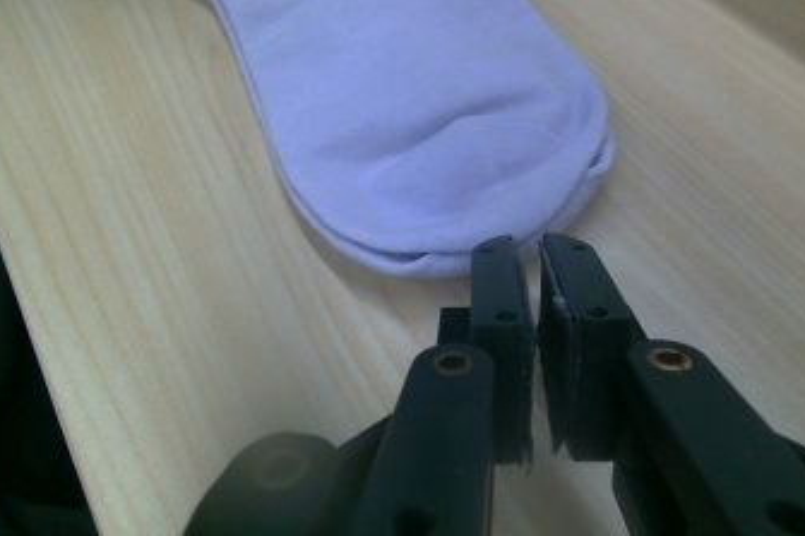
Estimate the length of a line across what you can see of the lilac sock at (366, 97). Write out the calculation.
Actual span ≈ 8.2 cm
Edge pixels: (270, 142), (539, 19)
Apparent span = √((539 − 270)² + (142 − 19)²) = 296 px
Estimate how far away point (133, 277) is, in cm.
12.4
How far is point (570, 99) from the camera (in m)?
0.128
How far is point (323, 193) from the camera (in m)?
0.115
